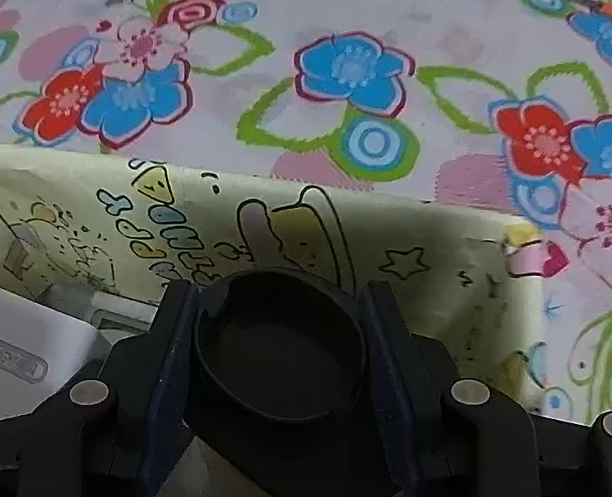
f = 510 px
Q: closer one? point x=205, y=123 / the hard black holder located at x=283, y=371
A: hard black holder located at x=283, y=371
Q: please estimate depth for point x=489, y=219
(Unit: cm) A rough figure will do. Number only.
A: 13
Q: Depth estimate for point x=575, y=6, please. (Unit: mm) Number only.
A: 340
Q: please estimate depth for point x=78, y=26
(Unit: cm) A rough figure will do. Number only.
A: 34
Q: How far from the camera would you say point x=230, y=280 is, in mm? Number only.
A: 122
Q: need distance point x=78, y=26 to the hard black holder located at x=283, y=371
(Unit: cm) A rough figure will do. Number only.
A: 34
